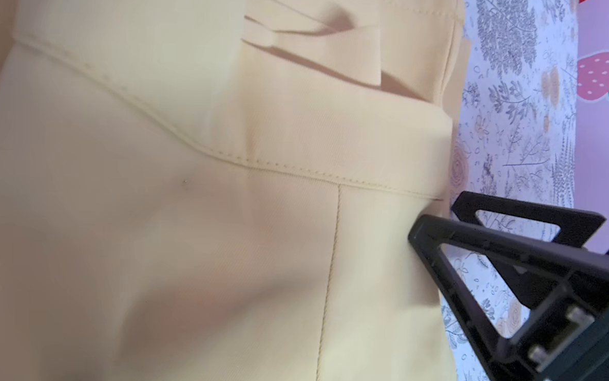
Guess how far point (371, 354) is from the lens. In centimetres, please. 15.2 cm.
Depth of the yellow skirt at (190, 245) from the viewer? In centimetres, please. 10.5 cm.
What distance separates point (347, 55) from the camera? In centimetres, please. 14.8 cm.
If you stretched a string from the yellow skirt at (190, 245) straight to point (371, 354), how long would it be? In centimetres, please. 9.7 cm.
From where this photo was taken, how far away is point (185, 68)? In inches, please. 3.9 in.
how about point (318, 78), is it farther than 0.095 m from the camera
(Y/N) Y.
